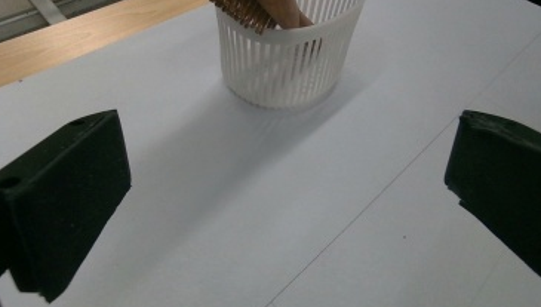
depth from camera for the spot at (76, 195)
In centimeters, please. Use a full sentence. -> The spot at (76, 195) sits 6.6 centimeters from the camera.
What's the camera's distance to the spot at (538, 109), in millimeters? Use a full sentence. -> From the lens, the spot at (538, 109) is about 338 millimeters away.
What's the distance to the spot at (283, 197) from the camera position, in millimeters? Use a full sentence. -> From the viewpoint of this photo, the spot at (283, 197) is 254 millimeters away.
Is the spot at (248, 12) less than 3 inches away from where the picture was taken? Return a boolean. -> false
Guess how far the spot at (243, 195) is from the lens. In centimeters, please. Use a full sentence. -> Relative to the camera, the spot at (243, 195) sits at a depth of 25.3 centimeters.
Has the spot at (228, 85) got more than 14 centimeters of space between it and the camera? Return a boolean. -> true
